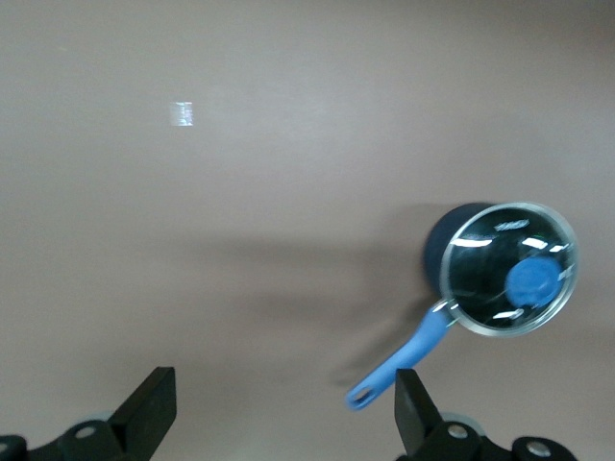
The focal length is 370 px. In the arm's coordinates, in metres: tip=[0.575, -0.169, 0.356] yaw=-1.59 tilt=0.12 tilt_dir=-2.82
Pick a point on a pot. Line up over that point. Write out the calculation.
Pot: at (437, 252)
Where the gripper would land: (292, 229)
Gap right in the picture ≈ 0.183 m
Gap up in the picture ≈ -0.024 m
Picture right, in the arm's axes = (cos(yaw), sin(yaw)) = (cos(-1.59), sin(-1.59)) = (-0.019, -1.000)
Picture up, in the arm's axes = (-sin(yaw), cos(yaw)) = (1.000, -0.019)
Move = gap right × picture right + gap up × picture up = 0.183 × (-0.019, -1.000) + (-0.024) × (1.000, -0.019) = (-0.027, -0.183) m
Goal = tip + move = (0.575, -0.169) + (-0.027, -0.183) = (0.548, -0.352) m
Length of the move = √((-0.027)² + (-0.183)²) = 0.185 m
Lined up already (within 0.02 m)? 0.185 ≥ 0.02, so no
